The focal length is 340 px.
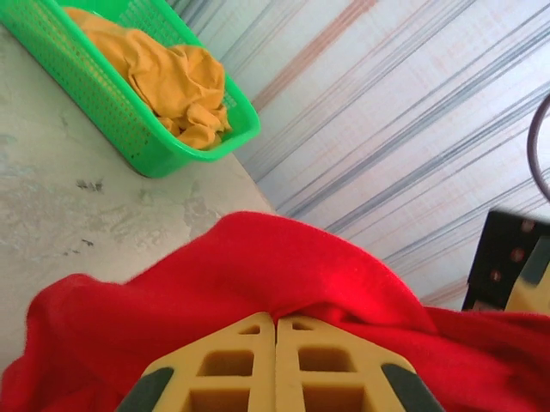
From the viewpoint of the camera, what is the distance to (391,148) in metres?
0.614

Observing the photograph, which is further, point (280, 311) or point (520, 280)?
point (520, 280)

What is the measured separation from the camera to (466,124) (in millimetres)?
560

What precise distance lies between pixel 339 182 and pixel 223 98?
0.273 metres

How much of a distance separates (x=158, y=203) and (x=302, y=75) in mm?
378

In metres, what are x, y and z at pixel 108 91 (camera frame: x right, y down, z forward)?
(-0.185, -0.128, 0.378)

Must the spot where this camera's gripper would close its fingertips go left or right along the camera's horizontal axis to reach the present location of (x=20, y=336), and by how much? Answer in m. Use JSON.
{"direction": "left", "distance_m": 0.191}

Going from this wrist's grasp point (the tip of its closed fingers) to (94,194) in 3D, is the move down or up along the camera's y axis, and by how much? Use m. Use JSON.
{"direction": "up", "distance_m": 0.045}

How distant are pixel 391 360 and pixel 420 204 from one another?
0.612 meters

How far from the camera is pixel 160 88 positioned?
0.483m

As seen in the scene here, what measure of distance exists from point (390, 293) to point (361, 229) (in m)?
0.595

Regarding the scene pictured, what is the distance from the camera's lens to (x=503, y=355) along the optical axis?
99 mm

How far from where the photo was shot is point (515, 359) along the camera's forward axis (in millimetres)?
97

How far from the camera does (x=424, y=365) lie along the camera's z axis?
0.087 m

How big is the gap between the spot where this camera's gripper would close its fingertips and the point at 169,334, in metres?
0.037

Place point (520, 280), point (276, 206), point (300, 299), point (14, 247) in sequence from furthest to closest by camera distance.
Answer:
point (276, 206)
point (14, 247)
point (520, 280)
point (300, 299)

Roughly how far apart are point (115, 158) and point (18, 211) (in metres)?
0.141

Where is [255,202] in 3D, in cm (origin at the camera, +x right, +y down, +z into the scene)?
(-2.9, -0.1, 61.4)

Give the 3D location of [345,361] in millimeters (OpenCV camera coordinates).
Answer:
(16, 33, 70)

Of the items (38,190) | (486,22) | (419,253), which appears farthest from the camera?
(419,253)

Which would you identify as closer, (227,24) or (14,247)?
(14,247)

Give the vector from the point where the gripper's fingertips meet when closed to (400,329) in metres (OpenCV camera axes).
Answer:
(0.036, 0.001, 0.001)

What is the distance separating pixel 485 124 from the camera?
550 millimetres

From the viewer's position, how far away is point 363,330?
88 millimetres

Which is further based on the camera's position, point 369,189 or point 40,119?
point 369,189

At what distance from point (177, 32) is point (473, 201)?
590 millimetres

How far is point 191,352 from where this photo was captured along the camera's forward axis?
0.070 m
